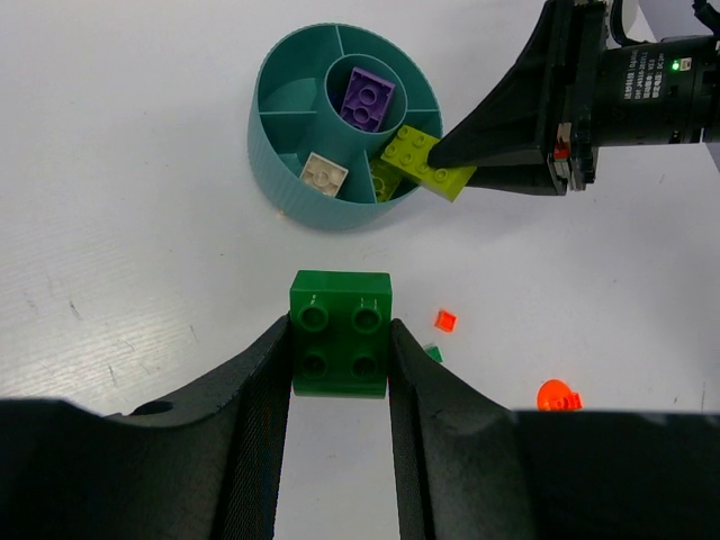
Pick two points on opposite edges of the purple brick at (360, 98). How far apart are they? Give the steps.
Actual size: about 3.2 cm
Endpoints: (345, 94), (387, 107)
Apparent size = sqrt((387 - 345)^2 + (107 - 94)^2) = 44 px
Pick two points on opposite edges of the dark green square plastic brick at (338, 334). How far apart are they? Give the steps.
Actual size: about 4.0 cm
Endpoints: (337, 396), (341, 272)
Apparent size = sqrt((341 - 337)^2 + (396 - 272)^2) = 124 px
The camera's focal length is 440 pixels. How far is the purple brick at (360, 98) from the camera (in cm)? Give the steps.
Distance = focal length * actual size / apparent size = 440 * 3.2 / 44 = 32.0 cm
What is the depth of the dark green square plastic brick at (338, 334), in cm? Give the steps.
Distance = focal length * actual size / apparent size = 440 * 4.0 / 124 = 14.2 cm
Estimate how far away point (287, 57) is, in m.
0.34
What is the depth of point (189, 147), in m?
0.38
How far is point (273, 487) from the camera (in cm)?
11.1
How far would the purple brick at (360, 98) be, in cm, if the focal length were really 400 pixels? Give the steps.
Distance = focal length * actual size / apparent size = 400 * 3.2 / 44 = 29.1 cm
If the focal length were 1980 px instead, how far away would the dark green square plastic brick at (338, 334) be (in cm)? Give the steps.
Distance = focal length * actual size / apparent size = 1980 * 4.0 / 124 = 63.9 cm
